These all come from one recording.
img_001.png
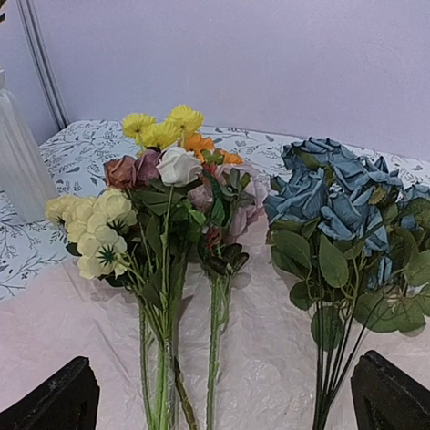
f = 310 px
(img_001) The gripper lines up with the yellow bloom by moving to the left.
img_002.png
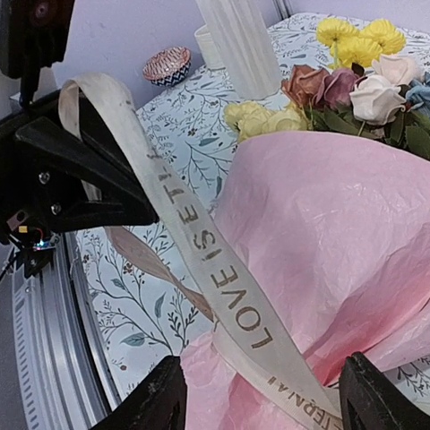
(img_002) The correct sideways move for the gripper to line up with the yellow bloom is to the right.
